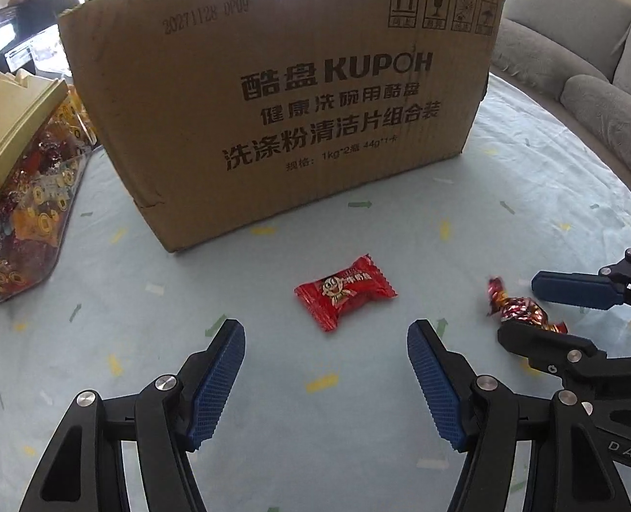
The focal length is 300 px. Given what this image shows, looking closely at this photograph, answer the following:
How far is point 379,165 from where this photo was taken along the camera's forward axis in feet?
0.600

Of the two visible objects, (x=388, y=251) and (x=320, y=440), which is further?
(x=388, y=251)

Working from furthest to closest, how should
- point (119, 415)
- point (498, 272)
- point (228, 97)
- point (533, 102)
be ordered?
point (533, 102)
point (498, 272)
point (228, 97)
point (119, 415)

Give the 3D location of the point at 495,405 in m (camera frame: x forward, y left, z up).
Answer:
(0.062, -0.048, -0.041)

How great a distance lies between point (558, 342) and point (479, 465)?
0.264 feet

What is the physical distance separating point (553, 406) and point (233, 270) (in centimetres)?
16.0

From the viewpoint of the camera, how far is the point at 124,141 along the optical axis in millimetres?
101

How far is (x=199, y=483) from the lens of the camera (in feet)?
0.328

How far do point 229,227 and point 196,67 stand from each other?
0.098 m

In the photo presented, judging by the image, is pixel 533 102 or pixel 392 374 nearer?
pixel 392 374

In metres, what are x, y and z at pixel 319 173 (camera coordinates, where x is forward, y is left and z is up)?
(0.168, -0.002, 0.047)

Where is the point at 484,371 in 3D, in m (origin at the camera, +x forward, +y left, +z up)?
(0.123, -0.082, -0.058)

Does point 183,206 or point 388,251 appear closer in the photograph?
point 183,206

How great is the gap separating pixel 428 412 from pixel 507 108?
341 millimetres

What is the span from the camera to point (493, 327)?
0.135 m

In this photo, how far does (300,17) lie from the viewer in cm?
9.1

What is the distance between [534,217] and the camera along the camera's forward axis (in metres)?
0.175

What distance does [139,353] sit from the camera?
137 millimetres

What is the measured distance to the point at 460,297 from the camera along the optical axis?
147mm

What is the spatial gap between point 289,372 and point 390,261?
0.081m

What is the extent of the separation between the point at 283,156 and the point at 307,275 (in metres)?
0.064

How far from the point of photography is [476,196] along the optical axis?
0.617ft

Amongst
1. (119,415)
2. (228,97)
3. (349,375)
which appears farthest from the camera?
(349,375)
